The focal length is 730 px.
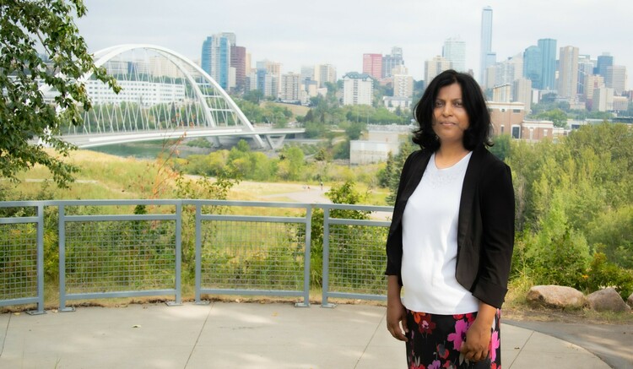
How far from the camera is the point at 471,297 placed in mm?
2211

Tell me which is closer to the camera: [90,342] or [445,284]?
[445,284]

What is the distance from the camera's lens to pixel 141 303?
6.05 m

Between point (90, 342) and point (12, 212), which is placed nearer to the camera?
point (90, 342)

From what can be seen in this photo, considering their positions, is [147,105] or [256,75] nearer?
[147,105]

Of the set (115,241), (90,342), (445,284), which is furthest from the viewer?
(115,241)

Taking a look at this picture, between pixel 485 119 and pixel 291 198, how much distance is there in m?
34.3

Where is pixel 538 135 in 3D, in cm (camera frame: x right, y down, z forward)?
(1475, -325, 4862)

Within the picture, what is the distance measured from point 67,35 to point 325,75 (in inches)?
2209

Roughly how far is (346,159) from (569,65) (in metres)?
24.7

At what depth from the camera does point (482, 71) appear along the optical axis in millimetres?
64000

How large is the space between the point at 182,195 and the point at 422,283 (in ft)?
23.7

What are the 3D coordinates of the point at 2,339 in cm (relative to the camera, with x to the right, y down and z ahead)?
(-213, 105, 498)

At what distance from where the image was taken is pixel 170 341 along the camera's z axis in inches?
194

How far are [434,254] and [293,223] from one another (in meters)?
3.87

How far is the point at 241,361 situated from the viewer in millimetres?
4523

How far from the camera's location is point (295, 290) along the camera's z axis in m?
6.14

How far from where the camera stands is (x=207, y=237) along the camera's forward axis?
20.2 feet

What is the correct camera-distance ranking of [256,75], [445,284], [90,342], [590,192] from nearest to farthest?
1. [445,284]
2. [90,342]
3. [590,192]
4. [256,75]

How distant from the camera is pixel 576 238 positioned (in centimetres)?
2533

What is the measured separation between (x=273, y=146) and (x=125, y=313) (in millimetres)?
42304

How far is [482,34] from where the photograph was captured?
65625 mm

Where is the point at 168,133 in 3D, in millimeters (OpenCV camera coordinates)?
(-8167, -2792, 40438)
